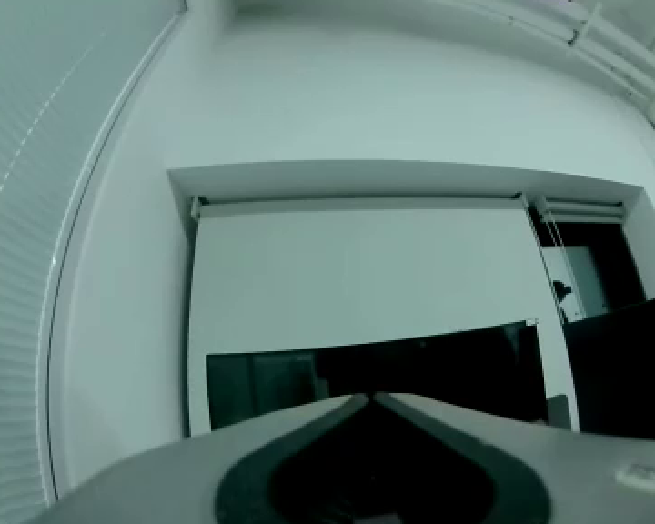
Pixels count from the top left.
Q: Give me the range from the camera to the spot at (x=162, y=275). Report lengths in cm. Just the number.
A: 75.5
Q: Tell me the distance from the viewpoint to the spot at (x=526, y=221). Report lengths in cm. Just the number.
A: 92.9
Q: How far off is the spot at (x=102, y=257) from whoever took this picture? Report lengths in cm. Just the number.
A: 51.2
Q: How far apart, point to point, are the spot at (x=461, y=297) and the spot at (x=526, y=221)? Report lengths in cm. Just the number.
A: 48.0
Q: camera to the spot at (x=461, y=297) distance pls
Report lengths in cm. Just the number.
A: 81.1
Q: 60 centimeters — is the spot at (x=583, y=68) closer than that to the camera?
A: no
